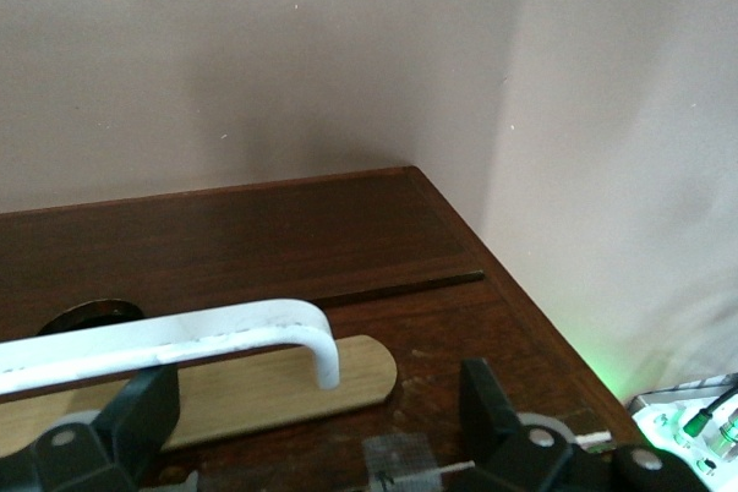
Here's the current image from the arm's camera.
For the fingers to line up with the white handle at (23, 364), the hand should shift 0.074 meters to the left.
